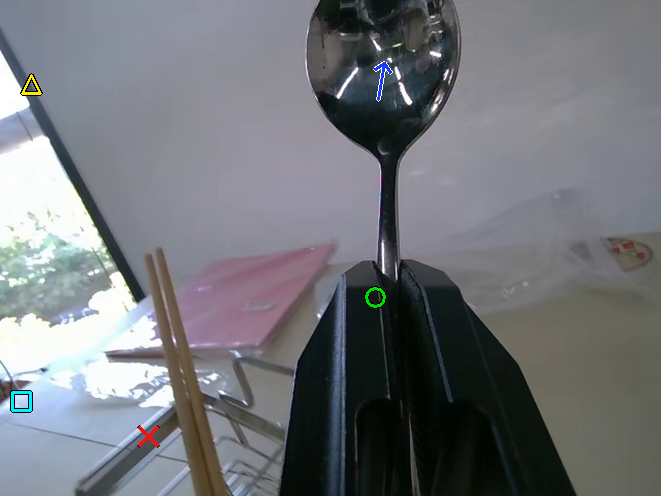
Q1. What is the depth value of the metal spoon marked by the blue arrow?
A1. ~11.2 centimeters

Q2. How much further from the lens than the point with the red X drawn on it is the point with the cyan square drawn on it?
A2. ~42.3 centimeters

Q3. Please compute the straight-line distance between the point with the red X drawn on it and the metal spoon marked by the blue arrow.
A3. ~21.5 centimeters

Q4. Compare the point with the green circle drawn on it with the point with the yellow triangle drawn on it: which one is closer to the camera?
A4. the point with the green circle drawn on it

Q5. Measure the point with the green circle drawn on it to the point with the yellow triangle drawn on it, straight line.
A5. ~122.3 centimeters

